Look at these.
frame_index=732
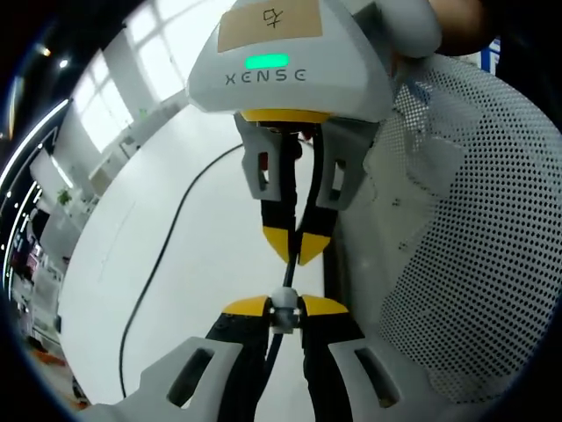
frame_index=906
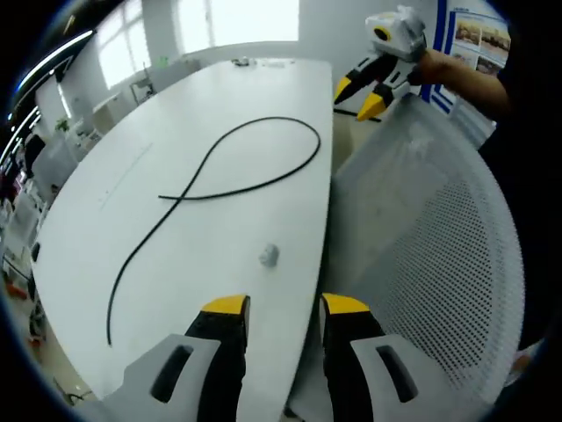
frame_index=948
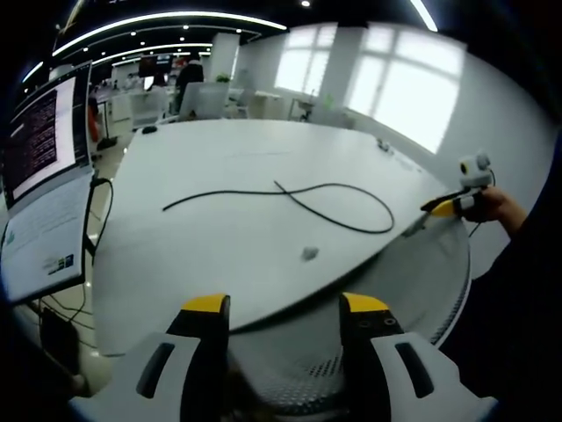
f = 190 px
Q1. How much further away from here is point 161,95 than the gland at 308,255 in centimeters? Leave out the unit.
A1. 132.7

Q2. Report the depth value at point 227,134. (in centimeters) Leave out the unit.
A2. 87.3

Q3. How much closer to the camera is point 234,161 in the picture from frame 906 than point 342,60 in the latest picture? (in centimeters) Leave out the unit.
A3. 187.6

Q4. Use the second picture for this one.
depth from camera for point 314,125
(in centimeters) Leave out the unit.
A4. 51.1

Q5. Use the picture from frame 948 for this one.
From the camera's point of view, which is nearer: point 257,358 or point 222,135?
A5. point 257,358

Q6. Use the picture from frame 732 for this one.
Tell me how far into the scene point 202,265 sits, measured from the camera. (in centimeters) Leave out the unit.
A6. 25.7

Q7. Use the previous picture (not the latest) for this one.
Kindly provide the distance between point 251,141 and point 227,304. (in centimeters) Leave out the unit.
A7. 43.9

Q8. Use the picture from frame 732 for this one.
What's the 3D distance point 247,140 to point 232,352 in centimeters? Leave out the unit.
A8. 11.2

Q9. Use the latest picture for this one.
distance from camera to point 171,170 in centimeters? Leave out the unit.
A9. 53.0

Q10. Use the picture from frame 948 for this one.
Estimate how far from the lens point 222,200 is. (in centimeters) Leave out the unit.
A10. 47.4

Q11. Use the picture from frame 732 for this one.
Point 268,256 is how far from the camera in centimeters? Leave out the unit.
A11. 24.2

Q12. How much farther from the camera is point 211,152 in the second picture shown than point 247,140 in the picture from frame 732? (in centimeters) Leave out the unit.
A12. 32.5

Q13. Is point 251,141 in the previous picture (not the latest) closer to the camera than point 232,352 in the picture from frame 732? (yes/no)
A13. No.

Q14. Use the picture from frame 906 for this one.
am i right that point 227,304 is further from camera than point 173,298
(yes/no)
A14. No.

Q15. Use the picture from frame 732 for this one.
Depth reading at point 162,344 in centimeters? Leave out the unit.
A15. 18.1

